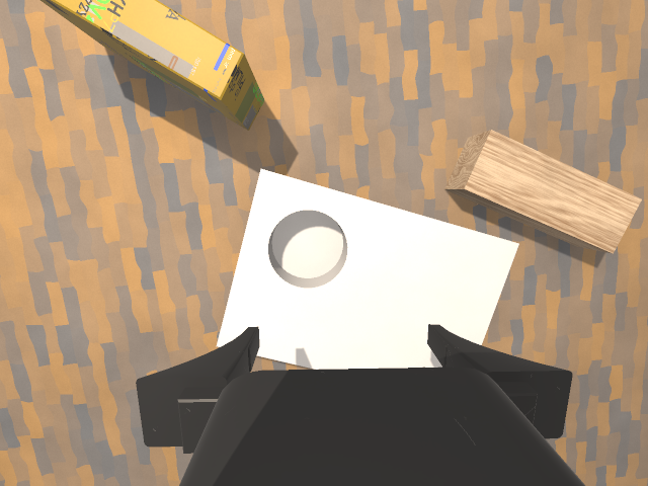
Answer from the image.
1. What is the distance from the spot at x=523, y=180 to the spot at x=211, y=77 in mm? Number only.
185
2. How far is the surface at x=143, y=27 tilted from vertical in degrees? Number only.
90
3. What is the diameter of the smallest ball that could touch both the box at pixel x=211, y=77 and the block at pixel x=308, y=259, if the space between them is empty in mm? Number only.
29
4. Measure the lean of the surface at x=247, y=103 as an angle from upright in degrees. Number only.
0
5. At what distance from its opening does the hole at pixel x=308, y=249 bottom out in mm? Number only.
22
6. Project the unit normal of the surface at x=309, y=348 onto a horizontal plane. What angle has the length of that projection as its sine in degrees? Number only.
0
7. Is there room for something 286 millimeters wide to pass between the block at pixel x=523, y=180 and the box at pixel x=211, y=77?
no
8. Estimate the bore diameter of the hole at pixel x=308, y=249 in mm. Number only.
47
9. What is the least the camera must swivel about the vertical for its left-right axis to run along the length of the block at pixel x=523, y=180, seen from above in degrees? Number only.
22
